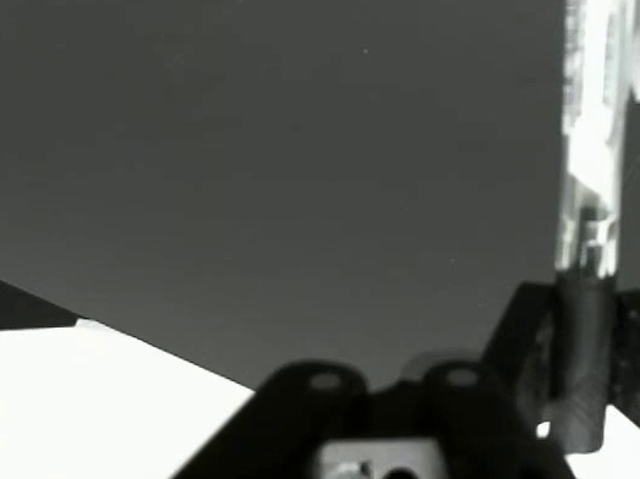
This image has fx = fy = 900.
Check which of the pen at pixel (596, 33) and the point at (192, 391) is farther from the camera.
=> The more distant is the point at (192, 391).
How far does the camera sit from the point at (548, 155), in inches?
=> Its depth is about 17.0 in.
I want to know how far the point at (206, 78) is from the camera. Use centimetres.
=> About 44.2 cm.
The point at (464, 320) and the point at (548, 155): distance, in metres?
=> Roughly 0.184 m.
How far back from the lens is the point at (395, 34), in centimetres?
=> I'd say 38.9 cm.
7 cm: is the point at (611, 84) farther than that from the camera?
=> yes
